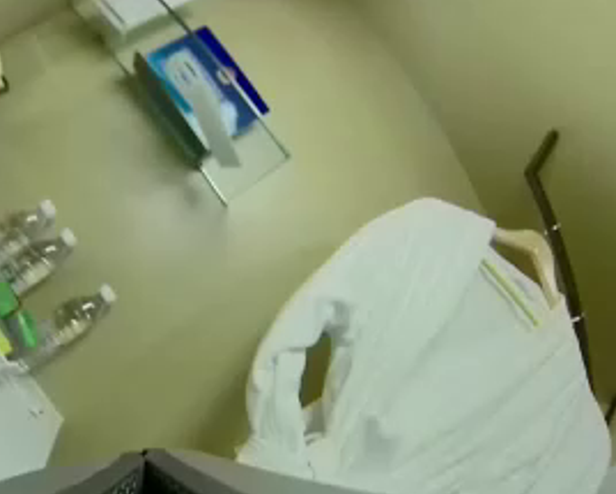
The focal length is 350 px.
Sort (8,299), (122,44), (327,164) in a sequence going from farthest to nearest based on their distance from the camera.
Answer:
1. (327,164)
2. (122,44)
3. (8,299)

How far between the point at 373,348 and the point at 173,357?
0.340 metres

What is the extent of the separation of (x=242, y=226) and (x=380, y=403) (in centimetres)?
38.7

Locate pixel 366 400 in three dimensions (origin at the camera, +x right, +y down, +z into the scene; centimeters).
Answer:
(8.7, 19.7, 46.2)

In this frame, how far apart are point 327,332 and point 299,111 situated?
1.587 feet

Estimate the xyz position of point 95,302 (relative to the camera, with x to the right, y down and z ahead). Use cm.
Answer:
(-33.2, 8.8, 47.8)

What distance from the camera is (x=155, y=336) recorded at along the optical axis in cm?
56.3

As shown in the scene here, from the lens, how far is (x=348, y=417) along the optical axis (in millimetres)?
447

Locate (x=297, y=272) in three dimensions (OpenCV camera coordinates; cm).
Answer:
(-1.9, 5.0, 71.9)

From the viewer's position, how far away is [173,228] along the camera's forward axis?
1.958 ft

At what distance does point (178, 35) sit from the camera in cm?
58.9

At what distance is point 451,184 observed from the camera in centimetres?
98.5

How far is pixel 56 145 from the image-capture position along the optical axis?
0.496 meters

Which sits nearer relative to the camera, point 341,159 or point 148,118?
point 148,118

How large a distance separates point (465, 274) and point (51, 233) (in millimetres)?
676

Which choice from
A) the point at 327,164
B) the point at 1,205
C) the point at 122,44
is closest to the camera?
the point at 1,205

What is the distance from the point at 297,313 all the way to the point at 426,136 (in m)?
0.685

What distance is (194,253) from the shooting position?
24.13 inches

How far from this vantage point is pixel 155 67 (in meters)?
0.536

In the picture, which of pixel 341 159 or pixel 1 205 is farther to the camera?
pixel 341 159

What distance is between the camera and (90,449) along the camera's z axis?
0.480m

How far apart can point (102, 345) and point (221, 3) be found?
776 millimetres

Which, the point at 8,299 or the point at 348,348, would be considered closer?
the point at 8,299
